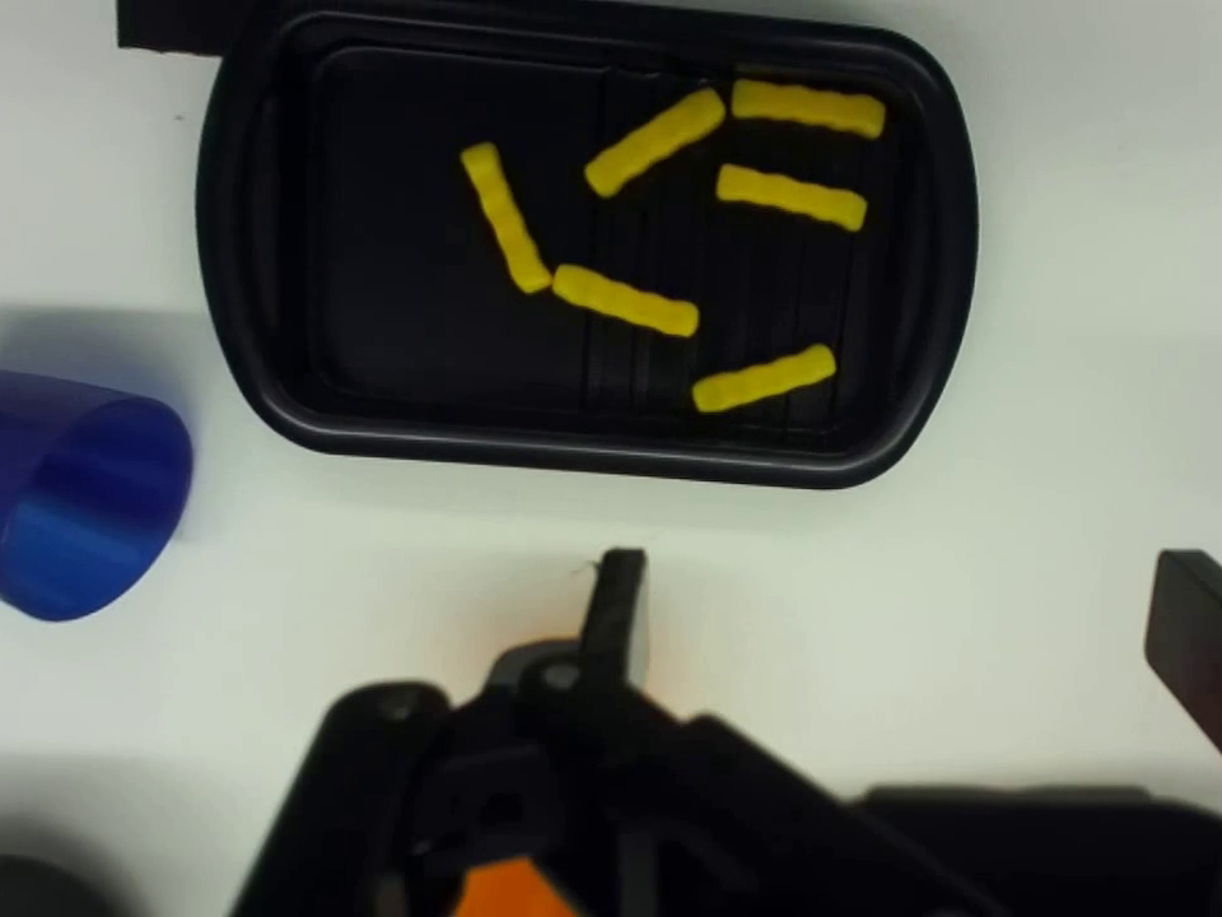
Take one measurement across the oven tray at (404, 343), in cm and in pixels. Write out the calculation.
Actual size: about 26.2 cm
Opposite edges: (195, 206), (975, 264)
Size in pixels = sqrt((975 - 195)^2 + (264 - 206)^2) = 782 px
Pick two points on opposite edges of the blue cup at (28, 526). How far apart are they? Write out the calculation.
Actual size: about 7.4 cm
Opposite edges: (16, 607), (51, 377)
Size in pixels = sqrt((51 - 16)^2 + (607 - 377)^2) = 233 px
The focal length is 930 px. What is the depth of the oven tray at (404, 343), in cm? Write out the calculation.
Distance = focal length * actual size / size in pixels = 930 * 26.2 / 782 = 31.2 cm
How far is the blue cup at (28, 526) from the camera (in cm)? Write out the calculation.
Distance = focal length * actual size / size in pixels = 930 * 7.4 / 233 = 29.5 cm
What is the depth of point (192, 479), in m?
0.349
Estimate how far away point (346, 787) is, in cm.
9.5
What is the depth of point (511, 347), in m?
0.347
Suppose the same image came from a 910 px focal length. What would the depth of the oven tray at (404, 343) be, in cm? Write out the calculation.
Distance = focal length * actual size / size in pixels = 910 * 26.2 / 782 = 30.5 cm
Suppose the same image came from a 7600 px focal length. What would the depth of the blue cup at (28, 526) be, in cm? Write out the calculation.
Distance = focal length * actual size / size in pixels = 7600 * 7.4 / 233 = 241.4 cm
